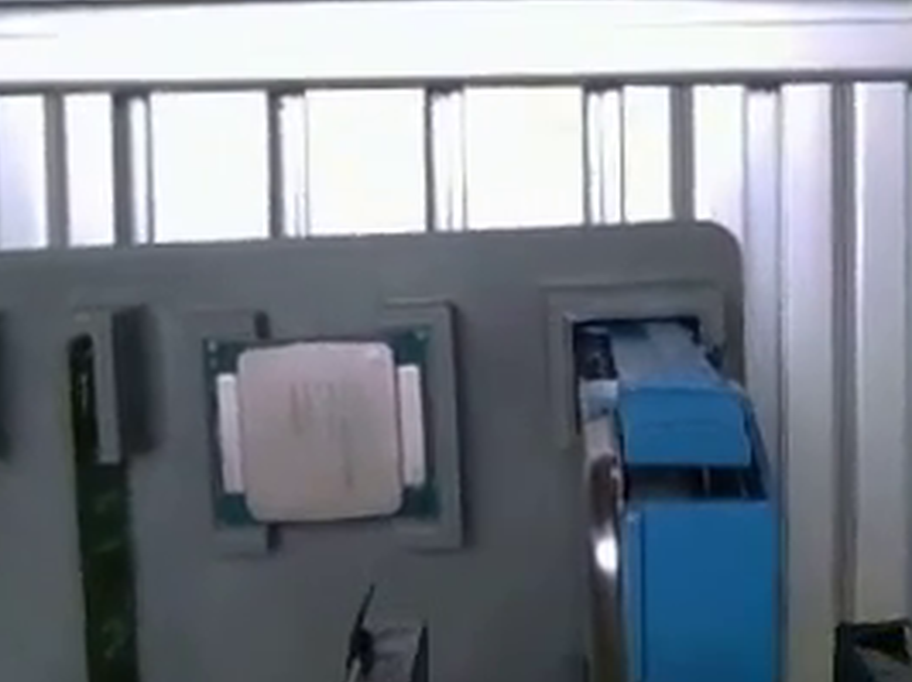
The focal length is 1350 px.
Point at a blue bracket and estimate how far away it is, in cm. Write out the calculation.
Position in the image: (704, 536)
Opposite edges: (626, 520), (771, 493)
Apparent size = √((771 - 626)² + (520 - 493)²) = 147 px
Real size ≈ 2.0 cm
Distance from the camera = focal length · real size / apparent size = 1350 · 2.0 / 147 = 18.4 cm
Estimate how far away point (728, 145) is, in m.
0.34
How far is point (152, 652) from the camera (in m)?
0.34
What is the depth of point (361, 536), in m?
0.33
